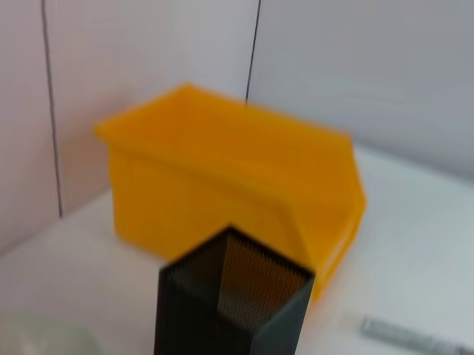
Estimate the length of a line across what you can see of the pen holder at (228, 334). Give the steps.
Physical size ~ 9.5 cm
Edges: (156, 311), (303, 321)
Size in the image = sqrt((303 - 156)**2 + (321 - 311)**2) = 147 px
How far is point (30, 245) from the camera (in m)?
0.48
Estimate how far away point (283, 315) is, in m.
0.30
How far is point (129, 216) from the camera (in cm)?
47.2
